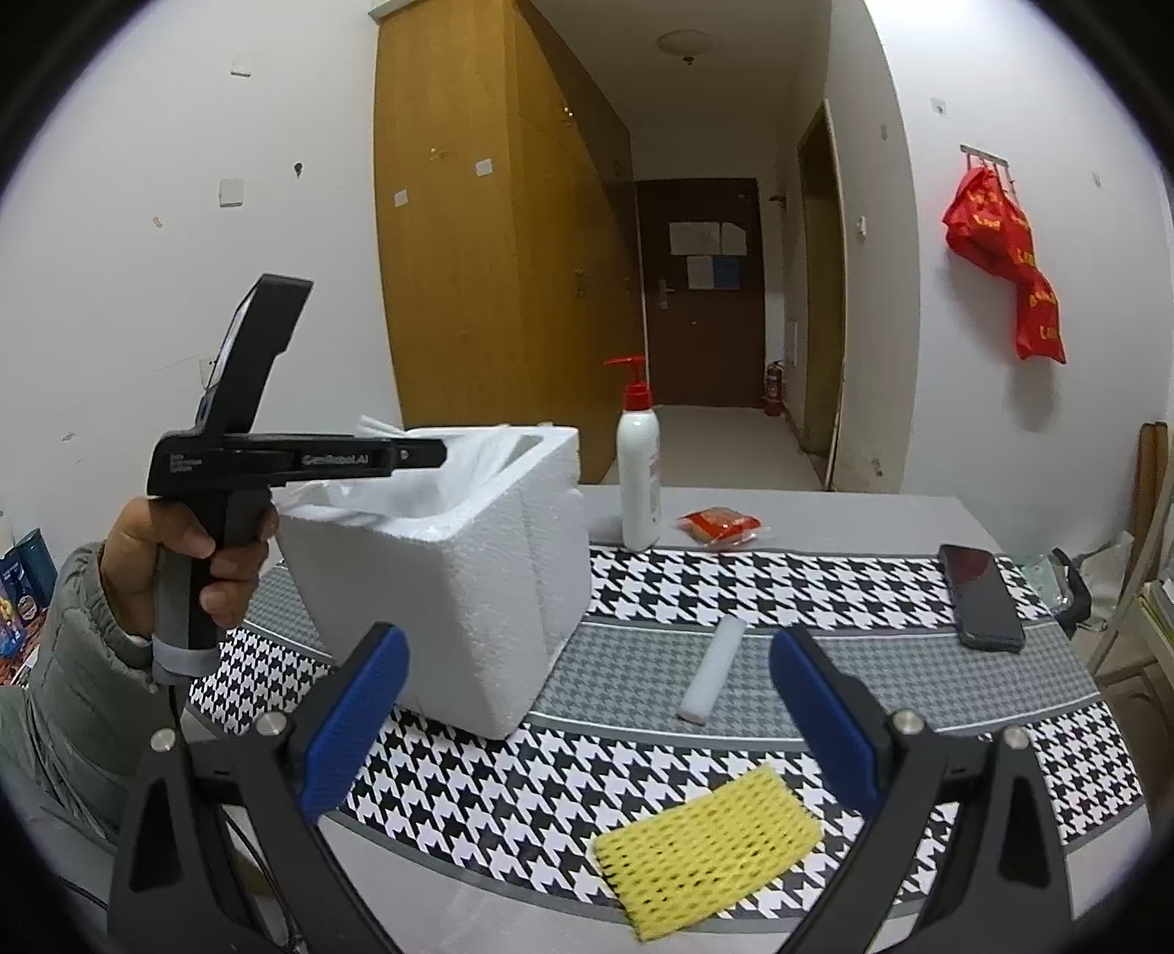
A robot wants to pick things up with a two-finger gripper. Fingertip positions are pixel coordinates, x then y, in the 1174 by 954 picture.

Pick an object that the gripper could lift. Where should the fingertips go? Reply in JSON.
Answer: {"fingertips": [[689, 660], [743, 674]]}

